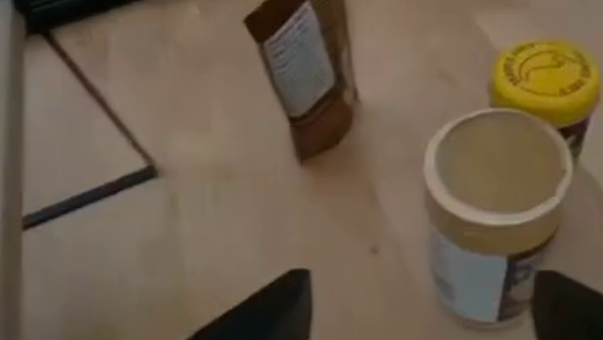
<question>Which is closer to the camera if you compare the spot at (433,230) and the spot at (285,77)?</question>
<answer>the spot at (433,230)</answer>
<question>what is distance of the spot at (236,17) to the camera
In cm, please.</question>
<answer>about 49.9 centimeters</answer>
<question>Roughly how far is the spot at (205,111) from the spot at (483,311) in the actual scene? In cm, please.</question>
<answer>about 26.9 centimeters</answer>
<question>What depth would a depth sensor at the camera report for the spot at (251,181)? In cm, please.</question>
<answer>about 37.3 centimeters</answer>
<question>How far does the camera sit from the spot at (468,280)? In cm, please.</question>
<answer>about 22.9 centimeters</answer>
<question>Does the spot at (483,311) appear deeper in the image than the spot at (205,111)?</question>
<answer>no</answer>
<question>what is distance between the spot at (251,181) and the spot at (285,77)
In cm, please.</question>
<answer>about 9.2 centimeters</answer>
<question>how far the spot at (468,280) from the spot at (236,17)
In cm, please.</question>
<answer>about 35.4 centimeters</answer>
